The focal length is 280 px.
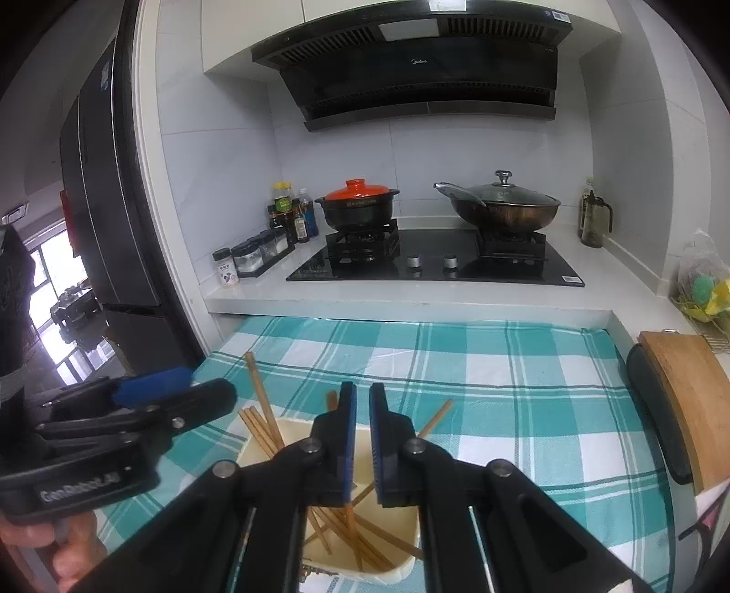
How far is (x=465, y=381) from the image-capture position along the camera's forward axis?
1.330ft

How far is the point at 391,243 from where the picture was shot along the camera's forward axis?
31.35 inches

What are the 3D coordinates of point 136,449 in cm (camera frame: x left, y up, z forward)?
(7.8, -4.7, 6.6)

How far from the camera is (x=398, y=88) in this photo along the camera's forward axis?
25.58 inches

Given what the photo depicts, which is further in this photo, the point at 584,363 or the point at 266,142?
the point at 266,142

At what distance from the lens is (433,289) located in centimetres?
56.6

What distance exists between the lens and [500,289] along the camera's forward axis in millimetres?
523

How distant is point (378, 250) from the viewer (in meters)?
0.755

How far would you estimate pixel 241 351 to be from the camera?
562 mm

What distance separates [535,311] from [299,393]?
0.454 meters

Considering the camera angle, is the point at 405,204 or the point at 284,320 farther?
the point at 405,204

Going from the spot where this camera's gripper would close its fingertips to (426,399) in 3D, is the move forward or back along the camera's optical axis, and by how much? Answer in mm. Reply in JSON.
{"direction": "forward", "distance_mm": 263}

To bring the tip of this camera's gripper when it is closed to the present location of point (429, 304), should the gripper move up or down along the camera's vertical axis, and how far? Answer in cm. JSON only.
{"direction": "up", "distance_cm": 5.7}

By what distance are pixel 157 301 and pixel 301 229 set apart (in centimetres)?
58.7

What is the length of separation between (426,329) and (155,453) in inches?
19.77

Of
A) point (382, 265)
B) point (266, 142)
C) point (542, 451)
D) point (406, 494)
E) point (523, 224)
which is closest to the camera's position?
point (406, 494)

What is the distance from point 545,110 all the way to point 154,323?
149.8cm

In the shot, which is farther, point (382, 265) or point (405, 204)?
point (405, 204)

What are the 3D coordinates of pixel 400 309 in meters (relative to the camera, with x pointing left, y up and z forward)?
(-0.081, 0.011, 0.551)

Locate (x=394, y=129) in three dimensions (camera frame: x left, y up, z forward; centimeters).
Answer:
(-12.3, 66.2, 83.7)

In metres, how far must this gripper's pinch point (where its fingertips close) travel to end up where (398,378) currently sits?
0.320

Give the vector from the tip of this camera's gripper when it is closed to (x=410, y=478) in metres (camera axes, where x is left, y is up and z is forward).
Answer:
(-0.013, -0.009, -0.062)

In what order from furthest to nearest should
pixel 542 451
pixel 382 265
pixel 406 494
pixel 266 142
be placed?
pixel 266 142 > pixel 382 265 > pixel 542 451 > pixel 406 494

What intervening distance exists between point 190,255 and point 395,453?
2.566ft

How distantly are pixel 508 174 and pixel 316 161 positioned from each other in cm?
71.8

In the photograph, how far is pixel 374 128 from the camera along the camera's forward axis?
853 millimetres

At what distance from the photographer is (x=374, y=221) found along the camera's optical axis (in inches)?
29.35
